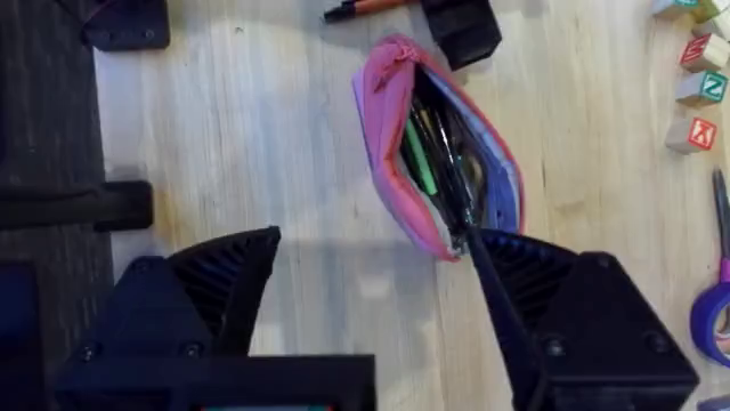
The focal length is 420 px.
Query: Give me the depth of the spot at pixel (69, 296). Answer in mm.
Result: About 1204 millimeters
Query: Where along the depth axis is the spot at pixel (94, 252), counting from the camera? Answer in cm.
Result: About 122.1 centimeters
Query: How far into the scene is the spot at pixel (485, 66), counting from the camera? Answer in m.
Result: About 0.454 meters
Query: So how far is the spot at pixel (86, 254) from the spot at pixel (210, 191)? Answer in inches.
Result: About 41.6 inches
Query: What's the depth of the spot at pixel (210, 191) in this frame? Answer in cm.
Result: About 41.5 centimeters
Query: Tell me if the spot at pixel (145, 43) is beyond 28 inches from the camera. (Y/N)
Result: N
